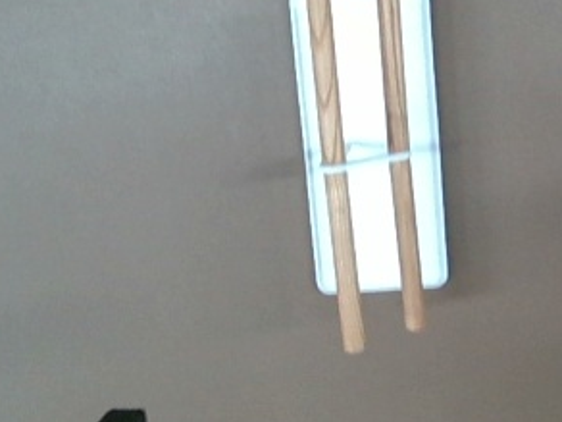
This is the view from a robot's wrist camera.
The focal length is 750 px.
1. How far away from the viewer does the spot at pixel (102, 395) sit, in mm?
667 mm
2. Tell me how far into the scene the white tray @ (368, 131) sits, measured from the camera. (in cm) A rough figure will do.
57 cm
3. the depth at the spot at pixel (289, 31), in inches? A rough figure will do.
23 in
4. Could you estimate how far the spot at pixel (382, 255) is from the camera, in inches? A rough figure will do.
22 in
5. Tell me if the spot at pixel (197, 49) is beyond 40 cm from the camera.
yes
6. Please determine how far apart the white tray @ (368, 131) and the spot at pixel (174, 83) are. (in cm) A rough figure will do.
16 cm
